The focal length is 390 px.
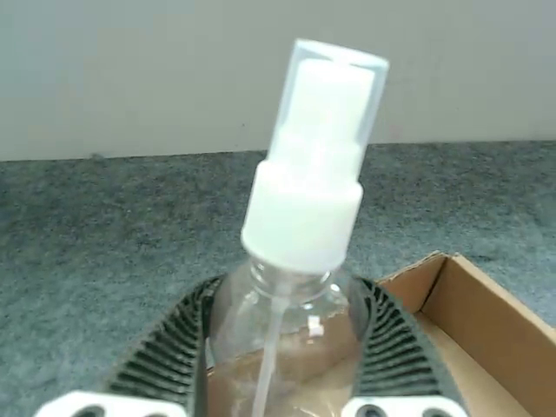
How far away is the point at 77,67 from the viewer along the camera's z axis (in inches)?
10.21

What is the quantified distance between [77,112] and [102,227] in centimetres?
9.2

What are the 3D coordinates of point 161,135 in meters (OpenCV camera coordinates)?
(-0.097, -0.056, 0.299)

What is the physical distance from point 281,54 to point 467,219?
17.3cm

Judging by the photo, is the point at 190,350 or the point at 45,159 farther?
the point at 45,159

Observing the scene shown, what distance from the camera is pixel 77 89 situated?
26.8 cm

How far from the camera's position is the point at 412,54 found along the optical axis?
0.29 metres

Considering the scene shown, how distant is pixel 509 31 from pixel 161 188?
277 mm

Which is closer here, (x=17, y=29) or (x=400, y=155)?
(x=17, y=29)

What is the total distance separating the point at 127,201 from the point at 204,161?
6.8 centimetres

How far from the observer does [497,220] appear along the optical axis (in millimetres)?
274

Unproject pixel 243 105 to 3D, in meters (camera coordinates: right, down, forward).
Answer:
(-0.033, -0.078, 0.294)

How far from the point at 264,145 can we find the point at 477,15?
0.18m

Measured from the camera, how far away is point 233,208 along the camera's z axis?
26.6 centimetres

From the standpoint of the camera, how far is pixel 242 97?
0.29 metres

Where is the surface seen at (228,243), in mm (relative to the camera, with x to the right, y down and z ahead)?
(-36, 21, 241)

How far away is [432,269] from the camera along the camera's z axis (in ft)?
0.61

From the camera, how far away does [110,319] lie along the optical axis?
197 mm

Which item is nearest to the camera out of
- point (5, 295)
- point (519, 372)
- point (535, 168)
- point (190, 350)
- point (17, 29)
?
point (190, 350)

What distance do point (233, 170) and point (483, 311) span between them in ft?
0.63

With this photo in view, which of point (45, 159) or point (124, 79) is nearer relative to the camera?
point (124, 79)

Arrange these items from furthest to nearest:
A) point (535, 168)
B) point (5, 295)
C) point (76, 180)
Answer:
point (535, 168), point (76, 180), point (5, 295)

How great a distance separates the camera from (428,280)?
7.52 inches
